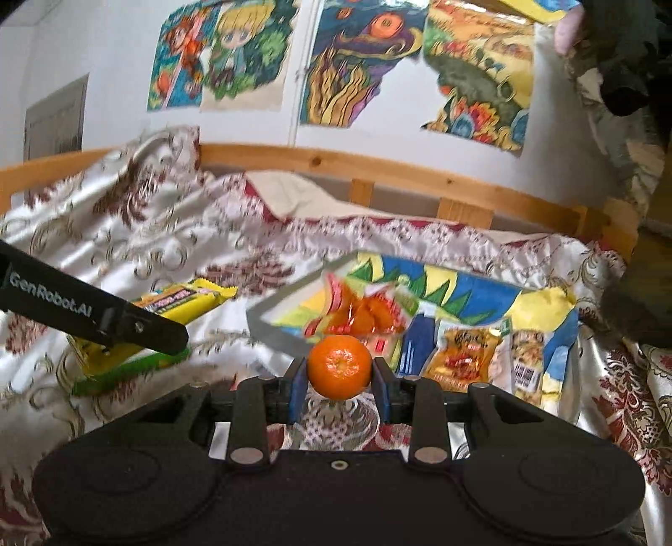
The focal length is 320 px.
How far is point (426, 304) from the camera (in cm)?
42.2
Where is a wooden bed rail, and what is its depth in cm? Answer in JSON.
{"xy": [472, 201], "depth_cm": 59.9}
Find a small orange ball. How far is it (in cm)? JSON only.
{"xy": [339, 360], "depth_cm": 13.9}
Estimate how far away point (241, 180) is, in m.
0.571
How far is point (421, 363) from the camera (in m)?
0.305
